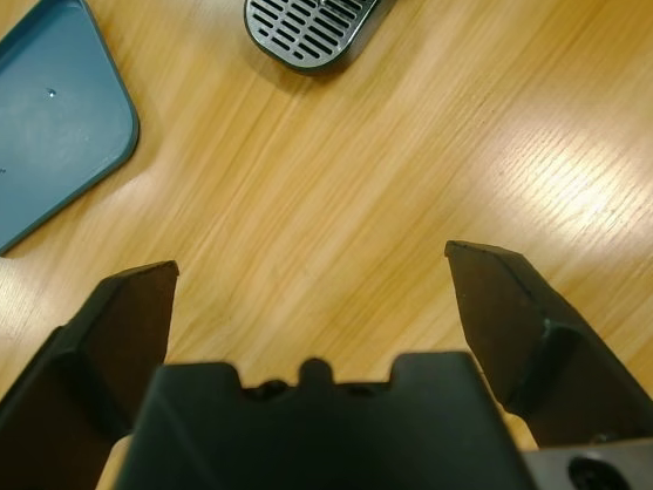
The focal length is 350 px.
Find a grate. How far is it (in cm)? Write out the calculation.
Pixel: (312, 19)
Edge pixels: (245, 25), (375, 25)
Size in pixels = 375 - 245 = 130 px
True size: about 8.7 cm
Distance = focal length * true size / size in pixels = 350 * 8.7 / 130 = 23.4 cm
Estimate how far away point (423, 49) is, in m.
0.23
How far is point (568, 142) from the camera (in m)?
0.21
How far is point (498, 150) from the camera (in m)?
0.22
